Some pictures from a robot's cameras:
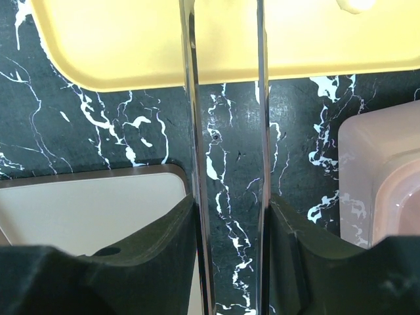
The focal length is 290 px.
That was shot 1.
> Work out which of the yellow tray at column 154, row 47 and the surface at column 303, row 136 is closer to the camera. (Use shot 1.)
Closer: the yellow tray at column 154, row 47
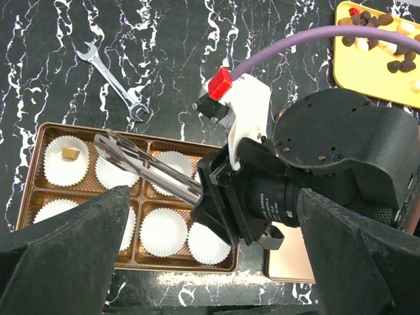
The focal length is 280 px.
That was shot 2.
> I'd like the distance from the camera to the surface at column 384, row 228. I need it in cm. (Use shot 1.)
Around 15.6 centimetres.
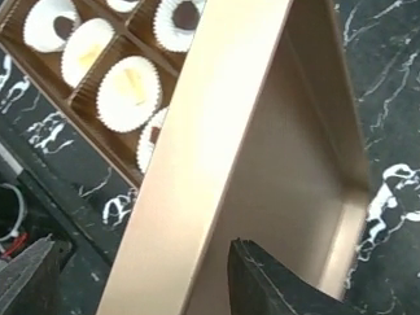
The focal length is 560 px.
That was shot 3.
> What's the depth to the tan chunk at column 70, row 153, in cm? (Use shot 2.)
Roughly 44.7 centimetres from the viewpoint.
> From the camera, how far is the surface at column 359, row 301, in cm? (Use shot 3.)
Around 44.9 centimetres.
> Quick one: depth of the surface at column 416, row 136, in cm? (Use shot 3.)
The camera is 45.7 centimetres from the surface at column 416, row 136.
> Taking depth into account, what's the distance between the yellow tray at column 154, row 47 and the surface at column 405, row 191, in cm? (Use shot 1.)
Best guess: 19.2 centimetres.
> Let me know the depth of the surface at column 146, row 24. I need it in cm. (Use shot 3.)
The surface at column 146, row 24 sits about 56.0 centimetres away.
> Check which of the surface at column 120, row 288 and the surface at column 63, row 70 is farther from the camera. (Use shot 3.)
The surface at column 63, row 70 is deeper.
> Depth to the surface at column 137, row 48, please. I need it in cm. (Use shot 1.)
21.9 centimetres from the camera.
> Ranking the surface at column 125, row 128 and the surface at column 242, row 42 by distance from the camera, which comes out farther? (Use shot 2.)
It would be the surface at column 242, row 42.
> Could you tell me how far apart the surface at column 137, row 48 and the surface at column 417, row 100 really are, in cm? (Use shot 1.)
Around 23.1 centimetres, point to point.
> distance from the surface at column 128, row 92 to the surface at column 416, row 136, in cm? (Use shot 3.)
Close to 26.6 centimetres.
